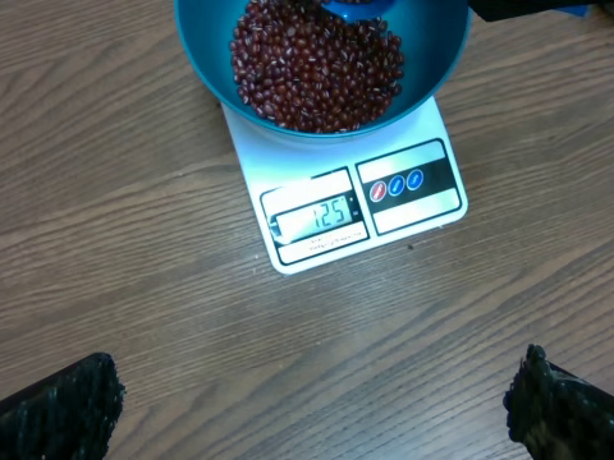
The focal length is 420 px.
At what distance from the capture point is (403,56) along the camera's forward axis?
288 millimetres

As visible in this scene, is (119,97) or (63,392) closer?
(63,392)

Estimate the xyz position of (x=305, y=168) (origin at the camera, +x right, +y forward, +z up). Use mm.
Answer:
(-1, 303, 45)

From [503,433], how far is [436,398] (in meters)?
0.056

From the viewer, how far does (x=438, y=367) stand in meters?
0.307

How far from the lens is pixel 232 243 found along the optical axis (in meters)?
0.320

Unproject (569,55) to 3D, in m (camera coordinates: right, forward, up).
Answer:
(0.216, 0.330, 0.143)

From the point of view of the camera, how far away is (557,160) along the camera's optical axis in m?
0.321

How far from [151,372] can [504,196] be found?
0.301 metres

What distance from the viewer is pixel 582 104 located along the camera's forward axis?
0.326 metres

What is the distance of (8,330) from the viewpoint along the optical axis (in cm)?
31.7

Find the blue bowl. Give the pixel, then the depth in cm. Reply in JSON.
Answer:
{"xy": [201, 64], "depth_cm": 23.8}

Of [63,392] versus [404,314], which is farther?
[404,314]

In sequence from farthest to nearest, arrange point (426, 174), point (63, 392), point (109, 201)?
point (109, 201) → point (426, 174) → point (63, 392)

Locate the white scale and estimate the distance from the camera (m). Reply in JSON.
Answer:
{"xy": [425, 211], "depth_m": 0.304}

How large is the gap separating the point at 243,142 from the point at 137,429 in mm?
225

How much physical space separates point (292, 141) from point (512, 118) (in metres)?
0.179

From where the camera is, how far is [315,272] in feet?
1.038

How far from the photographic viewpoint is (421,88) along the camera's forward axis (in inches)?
10.19
